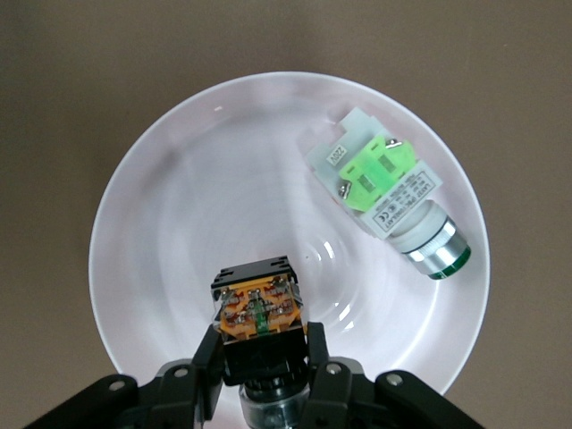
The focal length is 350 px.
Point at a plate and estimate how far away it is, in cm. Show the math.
Pixel: (215, 191)
Endpoints: (95, 224), (486, 236)
Size in the image = √((486 − 95)² + (236 − 224)²) = 391 px
Physical size ≈ 17.7 cm
Distance = focal length × physical size ÷ size in the image = 350 × 17.7 ÷ 391 = 15.8 cm
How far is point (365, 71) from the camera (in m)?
0.17
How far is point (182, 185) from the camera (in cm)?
16.8
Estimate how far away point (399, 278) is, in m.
0.17
